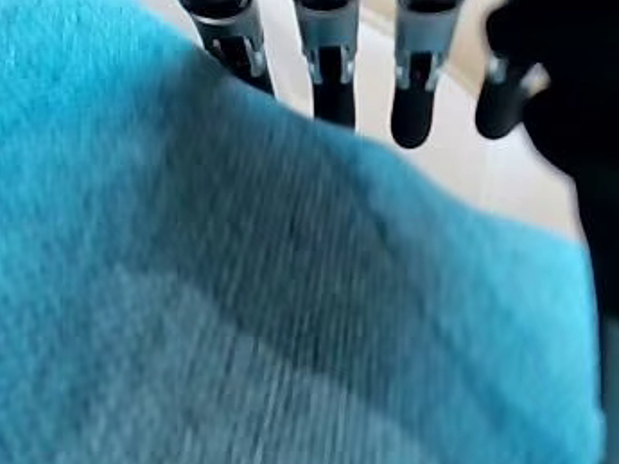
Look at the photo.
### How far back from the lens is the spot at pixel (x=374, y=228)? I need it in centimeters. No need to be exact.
12 centimetres

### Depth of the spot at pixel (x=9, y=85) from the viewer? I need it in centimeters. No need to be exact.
12 centimetres

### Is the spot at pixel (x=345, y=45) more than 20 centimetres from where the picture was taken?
no

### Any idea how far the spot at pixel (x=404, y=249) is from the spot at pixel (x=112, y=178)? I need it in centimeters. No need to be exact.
6 centimetres

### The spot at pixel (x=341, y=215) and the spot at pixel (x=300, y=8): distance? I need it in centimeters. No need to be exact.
5 centimetres

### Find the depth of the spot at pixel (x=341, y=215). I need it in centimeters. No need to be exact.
12 centimetres

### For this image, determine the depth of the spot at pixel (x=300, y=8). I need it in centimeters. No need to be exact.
14 centimetres

